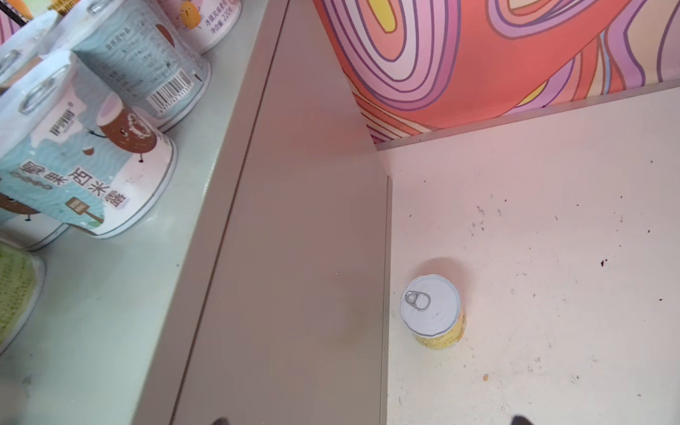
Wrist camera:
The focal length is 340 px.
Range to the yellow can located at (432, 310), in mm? 399mm
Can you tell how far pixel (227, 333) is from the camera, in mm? 189mm
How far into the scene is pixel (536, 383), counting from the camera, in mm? 365mm
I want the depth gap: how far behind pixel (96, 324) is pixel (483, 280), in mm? 275mm
